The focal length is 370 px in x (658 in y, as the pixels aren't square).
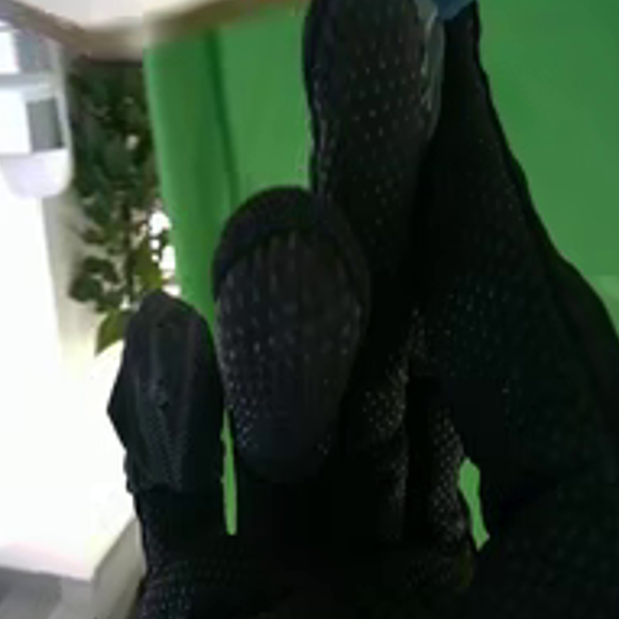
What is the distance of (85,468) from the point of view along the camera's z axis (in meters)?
2.57

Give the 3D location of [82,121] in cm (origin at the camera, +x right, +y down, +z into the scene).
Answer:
(-146.0, -68.0, 232.2)

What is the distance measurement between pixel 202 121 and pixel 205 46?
0.13m

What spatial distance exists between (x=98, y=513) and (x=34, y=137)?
152.9cm

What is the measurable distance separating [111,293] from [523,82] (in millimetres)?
2531

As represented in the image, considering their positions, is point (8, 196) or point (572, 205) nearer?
point (572, 205)

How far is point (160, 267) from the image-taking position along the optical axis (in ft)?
8.76

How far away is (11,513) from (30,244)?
1.18 m

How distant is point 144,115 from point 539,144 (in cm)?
230.9

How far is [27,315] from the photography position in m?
2.36

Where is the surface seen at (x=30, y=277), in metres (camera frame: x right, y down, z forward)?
(-1.806, -0.118, 2.316)

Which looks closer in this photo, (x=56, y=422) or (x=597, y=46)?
(x=597, y=46)

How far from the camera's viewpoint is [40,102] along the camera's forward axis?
82.67 inches

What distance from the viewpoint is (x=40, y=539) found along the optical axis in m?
2.59

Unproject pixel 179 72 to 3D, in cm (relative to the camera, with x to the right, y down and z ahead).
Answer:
(-41.0, -42.0, 115.3)

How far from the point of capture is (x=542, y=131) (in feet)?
3.24

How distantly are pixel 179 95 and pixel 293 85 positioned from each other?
36.4 centimetres

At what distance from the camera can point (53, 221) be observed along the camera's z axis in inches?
90.46

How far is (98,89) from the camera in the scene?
234.8cm

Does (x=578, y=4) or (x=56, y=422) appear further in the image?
(x=56, y=422)

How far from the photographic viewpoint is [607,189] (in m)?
0.97
